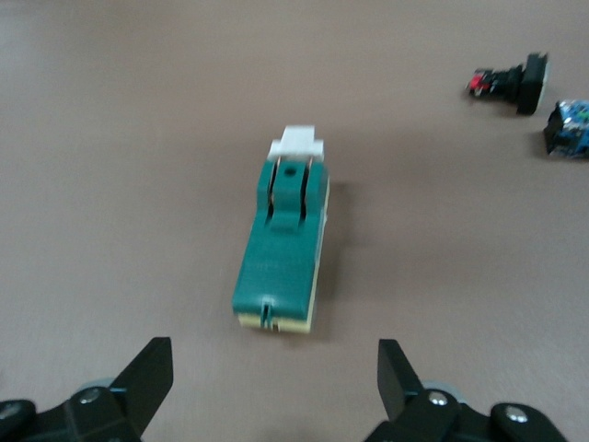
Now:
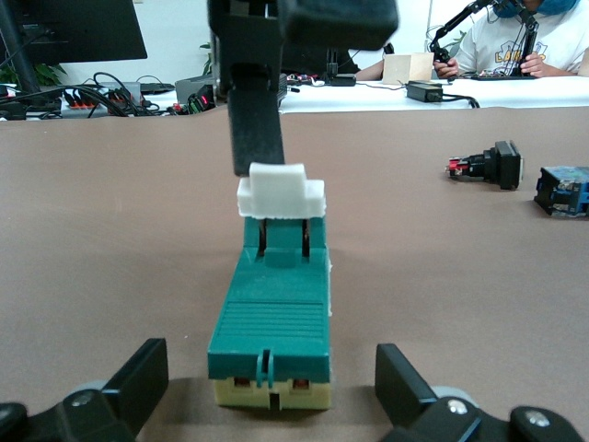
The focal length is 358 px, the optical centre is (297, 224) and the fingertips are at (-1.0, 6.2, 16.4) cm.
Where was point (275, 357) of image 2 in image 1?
[271, 310]
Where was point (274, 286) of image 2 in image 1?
[276, 253]
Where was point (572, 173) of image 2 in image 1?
[584, 113]
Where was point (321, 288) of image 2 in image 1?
[309, 256]
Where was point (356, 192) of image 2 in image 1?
[372, 115]
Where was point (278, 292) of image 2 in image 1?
[278, 258]
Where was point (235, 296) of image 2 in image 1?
[248, 260]
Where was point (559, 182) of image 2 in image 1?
[563, 125]
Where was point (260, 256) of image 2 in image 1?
[269, 221]
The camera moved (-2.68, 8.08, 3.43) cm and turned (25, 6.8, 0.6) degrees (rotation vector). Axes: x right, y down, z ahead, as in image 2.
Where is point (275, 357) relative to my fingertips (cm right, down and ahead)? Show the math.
Same point in image 1: (271, 310)
Lens distortion: small
Without the rotation = (271, 310) rotated by (-25, -6.8, -0.6) degrees = (217, 514)
Disparity in y = 514 - 357 = 157 px
Pixels from centre = 514 - 224 = 290 px
Depth = (focal length * move down - pixels from centre * move ahead) / disparity = (358 * 8.08 - 290 * 3.43) / 157 = (2892.64 - 994.7) / 157 = 1897.94 / 157 = 12.1 cm
Right of the camera = (x - centre x) * depth / focal length = (275 - 297) * 12.1 / 358 = -0.7 cm
Down from the camera = (y - centre y) * depth / focal length = (357 - 224) * 12.1 / 358 = 4.5 cm
From the fingertips = (right, down, depth) - fingertips = (-0.7, 4.5, 12.1) - (-1.0, 6.2, 16.4) = (0.3, -1.7, -4.3) cm
Is that point where the fingertips would close? no
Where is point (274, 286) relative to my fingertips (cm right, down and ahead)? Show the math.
Same point in image 1: (276, 253)
Lens distortion: small
Without the rotation = (276, 253) rotated by (-25, -6.8, -0.6) degrees = (227, 430)
Disparity in y = 430 - 286 = 144 px
Pixels from centre = 430 - 224 = 206 px
Depth = (focal length * move down - pixels from centre * move ahead) / disparity = (358 * 8.08 - 206 * 3.43) / 144 = (2892.64 - 706.58) / 144 = 2186.06 / 144 = 15.2 cm
Right of the camera = (x - centre x) * depth / focal length = (274 - 297) * 15.2 / 358 = -1.0 cm
Down from the camera = (y - centre y) * depth / focal length = (286 - 224) * 15.2 / 358 = 2.6 cm
From the fingertips = (right, down, depth) - fingertips = (-1.0, 2.6, 15.2) - (-1.0, 6.2, 16.4) = (0.0, -3.6, -1.2) cm
Is that point where the fingertips would close? no
